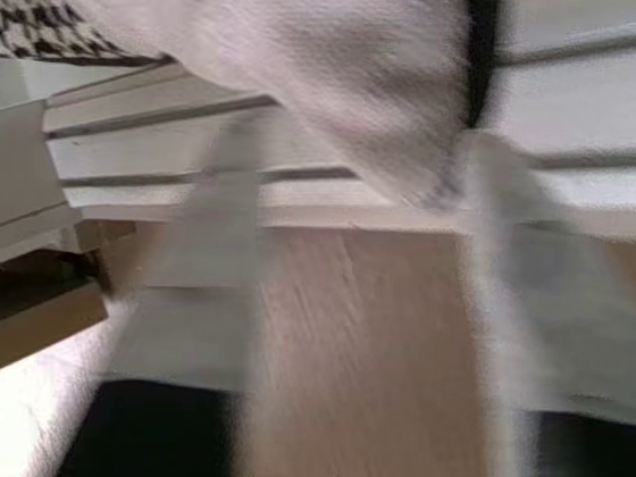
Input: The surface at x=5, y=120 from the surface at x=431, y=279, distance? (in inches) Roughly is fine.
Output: 14 inches
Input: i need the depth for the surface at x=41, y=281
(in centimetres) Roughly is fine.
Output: 75 centimetres
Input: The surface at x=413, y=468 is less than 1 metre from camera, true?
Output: Yes
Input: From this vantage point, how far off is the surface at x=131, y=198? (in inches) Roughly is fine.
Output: 21 inches
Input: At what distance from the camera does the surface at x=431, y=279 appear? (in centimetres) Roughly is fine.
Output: 44 centimetres
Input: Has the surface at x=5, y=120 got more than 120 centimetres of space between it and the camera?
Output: No
